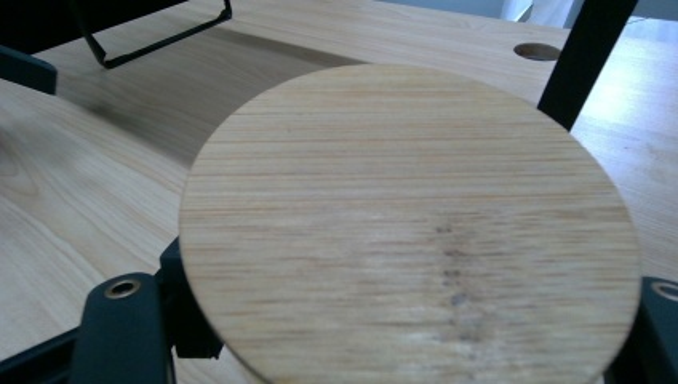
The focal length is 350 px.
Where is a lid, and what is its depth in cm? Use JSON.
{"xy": [411, 229], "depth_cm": 6.6}
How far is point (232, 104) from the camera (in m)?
0.330
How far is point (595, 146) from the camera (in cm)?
26.1
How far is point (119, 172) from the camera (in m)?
0.267
